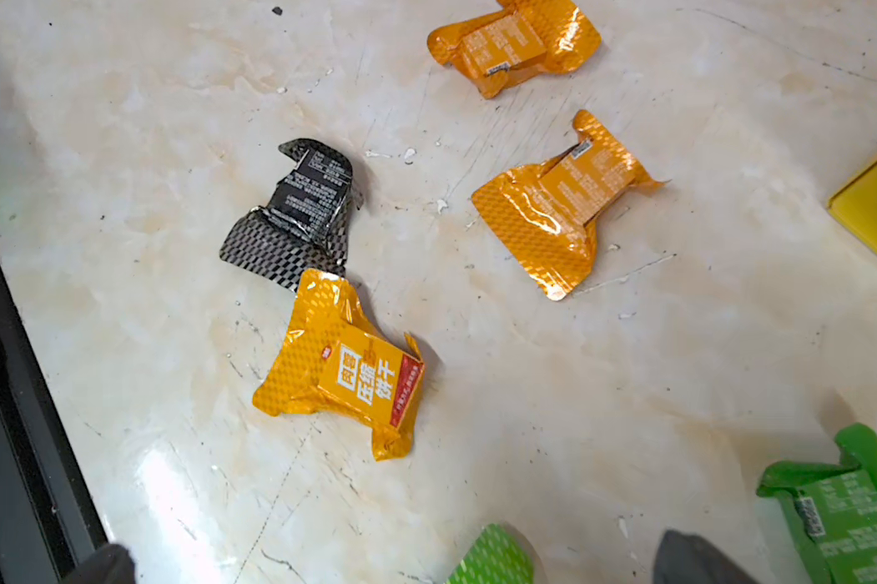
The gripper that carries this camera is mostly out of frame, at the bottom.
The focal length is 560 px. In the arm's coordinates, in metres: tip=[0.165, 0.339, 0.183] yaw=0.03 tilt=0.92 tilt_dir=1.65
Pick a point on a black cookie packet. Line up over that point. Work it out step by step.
Black cookie packet: pixel (289, 237)
Spot straight below the gripper: (425, 555)
Offset right in the image ≈ -0.069 m
Offset up in the image ≈ 0.137 m
Image right, in the arm's axes = (cos(yaw), sin(yaw)) = (cos(0.03), sin(0.03)) = (1.000, 0.030)
Image up, in the arm's axes = (-sin(yaw), cos(yaw)) = (-0.030, 1.000)
Move = offset right * image right + offset up * image up = -0.069 * (1.000, 0.030) + 0.137 * (-0.030, 1.000) = (-0.073, 0.135) m
New position = tip + move = (0.165, 0.339) + (-0.073, 0.135) = (0.092, 0.474) m
Length of the move = sqrt((-0.073)^2 + 0.135^2) = 0.153 m
Lined up before the move (within 0.02 m)? 0.153 >= 0.02, so no
